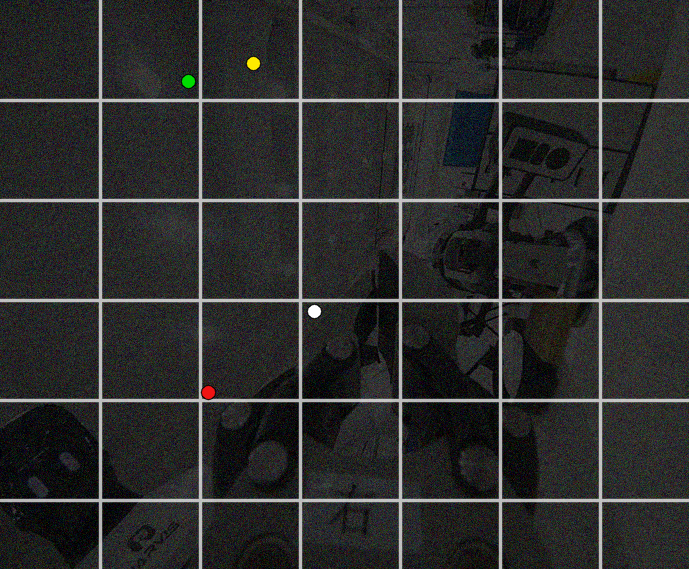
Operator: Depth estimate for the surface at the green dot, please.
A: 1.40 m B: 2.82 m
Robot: B: 2.82 m
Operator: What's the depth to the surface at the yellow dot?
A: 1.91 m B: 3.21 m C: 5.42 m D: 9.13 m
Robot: B: 3.21 m
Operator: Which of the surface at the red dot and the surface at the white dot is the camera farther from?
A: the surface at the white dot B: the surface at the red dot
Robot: A: the surface at the white dot
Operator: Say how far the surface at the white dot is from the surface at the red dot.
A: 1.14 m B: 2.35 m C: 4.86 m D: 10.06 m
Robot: B: 2.35 m
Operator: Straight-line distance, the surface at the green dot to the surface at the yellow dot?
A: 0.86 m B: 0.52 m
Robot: A: 0.86 m
